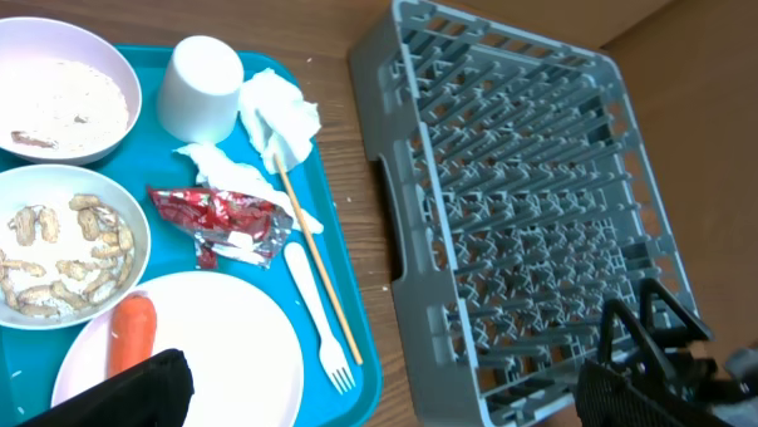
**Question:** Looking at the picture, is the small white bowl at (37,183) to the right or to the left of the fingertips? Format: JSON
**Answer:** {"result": "left"}

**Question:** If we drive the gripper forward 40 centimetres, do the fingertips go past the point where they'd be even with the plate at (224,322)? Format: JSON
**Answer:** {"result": true}

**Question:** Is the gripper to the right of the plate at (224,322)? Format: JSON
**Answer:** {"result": true}

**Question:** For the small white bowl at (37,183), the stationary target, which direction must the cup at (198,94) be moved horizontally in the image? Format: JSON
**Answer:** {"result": "left"}

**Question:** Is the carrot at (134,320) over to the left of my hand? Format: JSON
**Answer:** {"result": true}

